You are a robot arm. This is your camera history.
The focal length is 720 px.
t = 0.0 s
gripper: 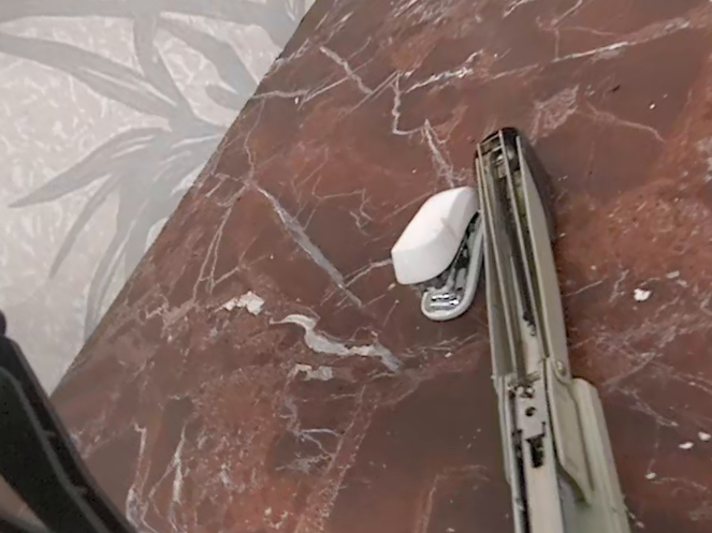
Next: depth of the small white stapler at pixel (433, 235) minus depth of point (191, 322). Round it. -7 in.
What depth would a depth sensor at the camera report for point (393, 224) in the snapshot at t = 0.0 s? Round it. 17 in.
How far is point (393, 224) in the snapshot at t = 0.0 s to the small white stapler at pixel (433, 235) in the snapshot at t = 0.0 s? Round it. 4 in.
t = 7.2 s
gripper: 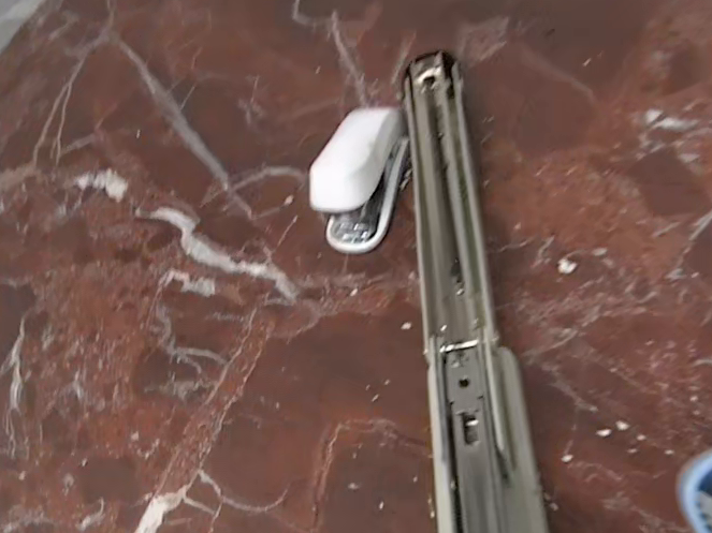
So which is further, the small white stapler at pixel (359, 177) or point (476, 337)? The small white stapler at pixel (359, 177).
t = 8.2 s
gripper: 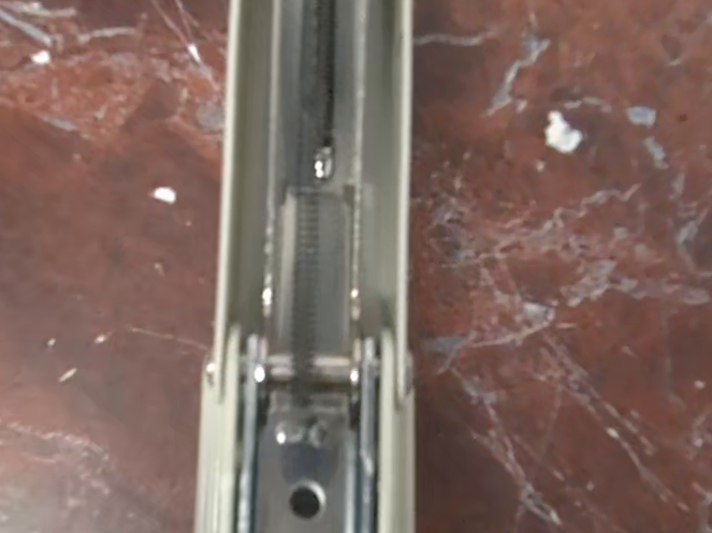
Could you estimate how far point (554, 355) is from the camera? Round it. 5 in.
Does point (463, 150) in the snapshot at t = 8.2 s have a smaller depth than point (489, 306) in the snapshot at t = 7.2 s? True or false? True.
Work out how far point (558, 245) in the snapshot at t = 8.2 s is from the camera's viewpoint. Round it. 5 in.
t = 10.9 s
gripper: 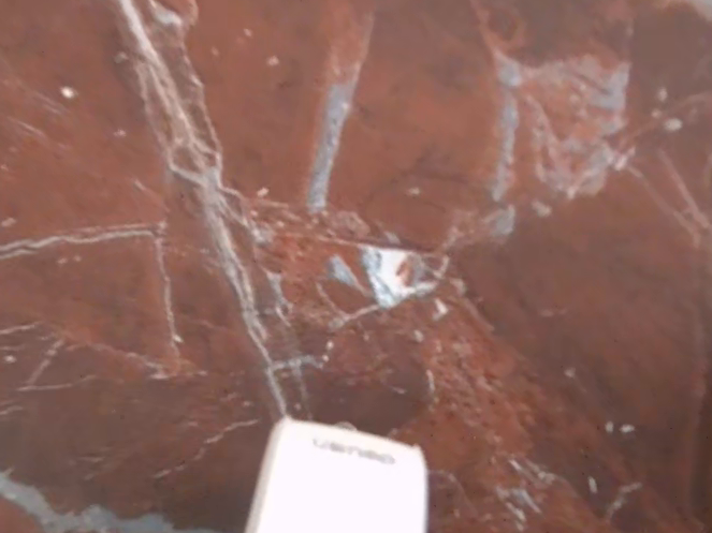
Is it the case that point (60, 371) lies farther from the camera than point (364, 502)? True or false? True.
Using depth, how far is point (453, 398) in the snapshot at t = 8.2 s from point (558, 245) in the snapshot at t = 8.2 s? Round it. 1 in.
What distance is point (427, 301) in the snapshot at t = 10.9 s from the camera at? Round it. 5 in.
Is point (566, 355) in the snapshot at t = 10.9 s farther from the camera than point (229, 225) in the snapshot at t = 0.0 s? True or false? False.
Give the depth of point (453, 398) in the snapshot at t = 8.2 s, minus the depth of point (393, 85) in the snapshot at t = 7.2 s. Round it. -11 in.
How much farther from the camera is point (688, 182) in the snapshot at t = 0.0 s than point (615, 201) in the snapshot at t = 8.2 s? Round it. 8 in.
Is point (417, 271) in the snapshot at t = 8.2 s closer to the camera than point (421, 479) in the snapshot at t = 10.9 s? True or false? False.
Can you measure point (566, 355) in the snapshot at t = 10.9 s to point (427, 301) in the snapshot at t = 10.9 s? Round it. 1 in.
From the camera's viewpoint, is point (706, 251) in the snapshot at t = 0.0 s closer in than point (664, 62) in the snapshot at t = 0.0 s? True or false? True.
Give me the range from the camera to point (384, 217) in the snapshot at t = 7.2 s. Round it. 13 in.
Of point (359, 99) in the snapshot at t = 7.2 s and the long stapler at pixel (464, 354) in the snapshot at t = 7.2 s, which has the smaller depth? The long stapler at pixel (464, 354) in the snapshot at t = 7.2 s.
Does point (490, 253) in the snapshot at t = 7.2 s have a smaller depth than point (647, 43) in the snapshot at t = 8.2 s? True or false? False.
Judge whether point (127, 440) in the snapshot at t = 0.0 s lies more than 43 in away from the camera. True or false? False.
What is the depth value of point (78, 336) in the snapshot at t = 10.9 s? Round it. 5 in.
